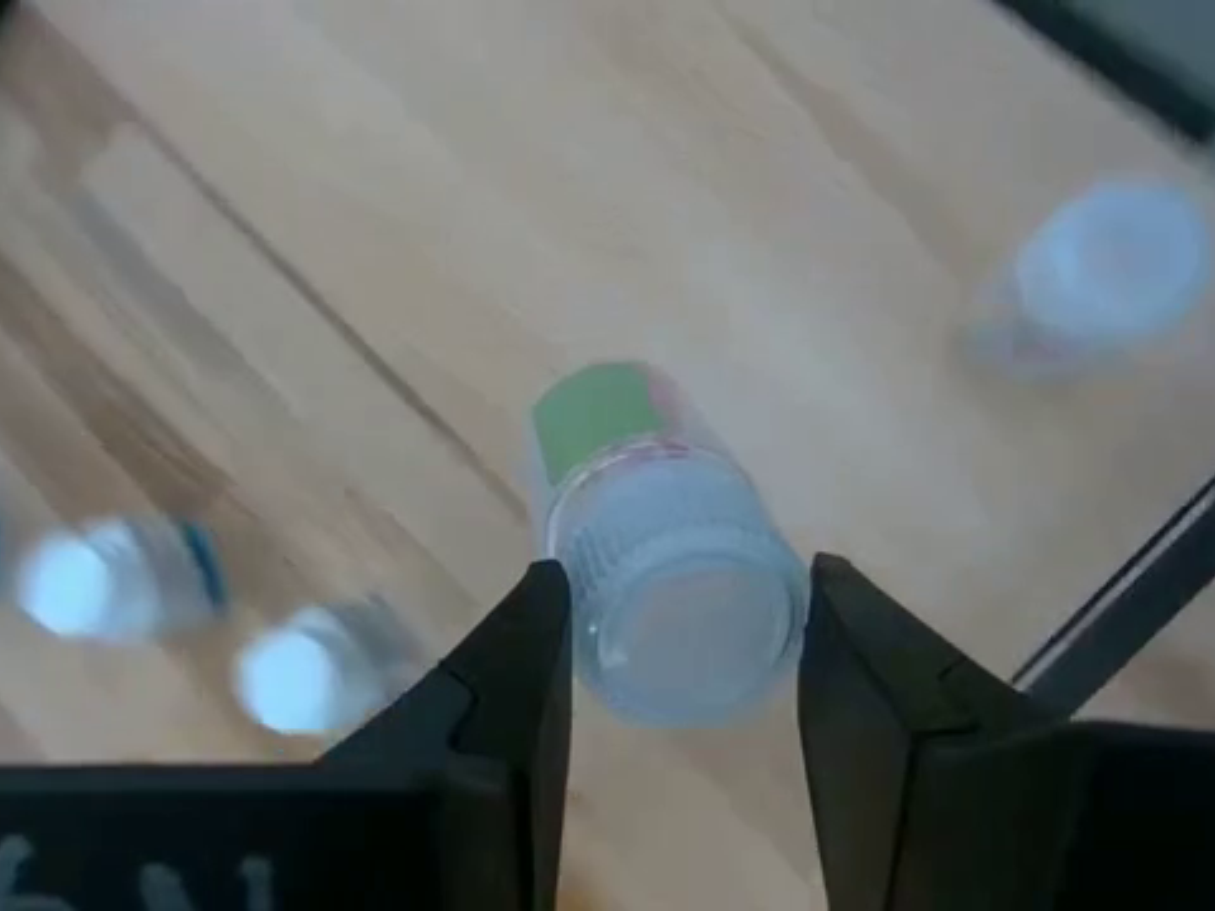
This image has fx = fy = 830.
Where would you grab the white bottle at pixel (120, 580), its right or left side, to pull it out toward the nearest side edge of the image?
left

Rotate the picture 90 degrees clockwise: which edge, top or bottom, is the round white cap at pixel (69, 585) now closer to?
top

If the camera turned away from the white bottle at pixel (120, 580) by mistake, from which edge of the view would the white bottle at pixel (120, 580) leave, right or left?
left

